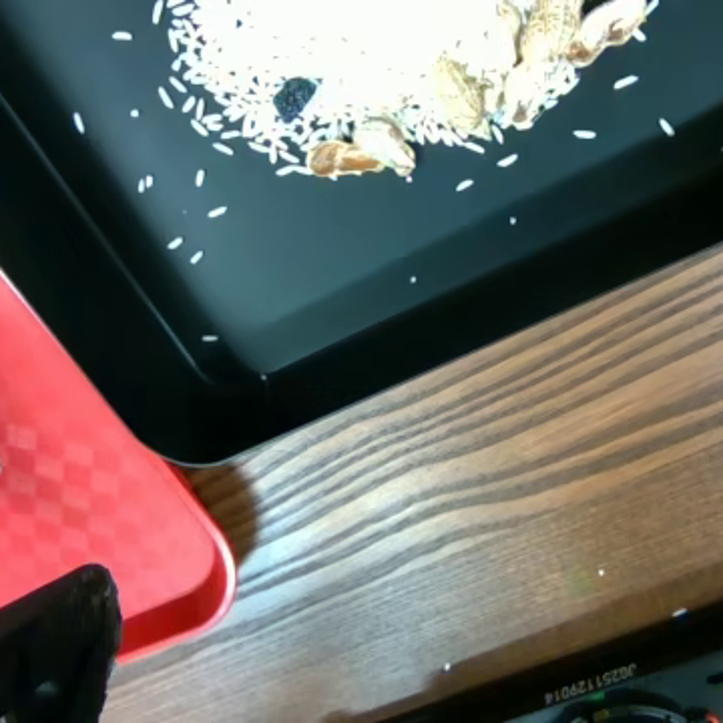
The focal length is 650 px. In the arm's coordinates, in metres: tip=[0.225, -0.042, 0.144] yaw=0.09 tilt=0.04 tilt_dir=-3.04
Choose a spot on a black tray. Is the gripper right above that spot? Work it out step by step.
Black tray: pixel (366, 274)
Spot straight below the gripper: (450, 281)
Offset right in the picture: about -0.030 m
Offset up in the picture: about 0.002 m
Picture right, in the arm's axes = (cos(yaw), sin(yaw)) = (cos(0.09), sin(0.09)) = (0.996, 0.090)
Picture up, in the arm's axes = (-sin(yaw), cos(yaw)) = (-0.090, 0.996)
Move = offset right * picture right + offset up * picture up = -0.030 * (0.996, 0.090) + 0.002 * (-0.090, 0.996) = (-0.030, -0.001) m
New position = tip + move = (0.225, -0.042) + (-0.030, -0.001) = (0.195, -0.043) m
Length of the move = sqrt((-0.030)^2 + (-0.001)^2) = 0.030 m
Lined up (within 0.02 m)? 0.030 >= 0.02, so no
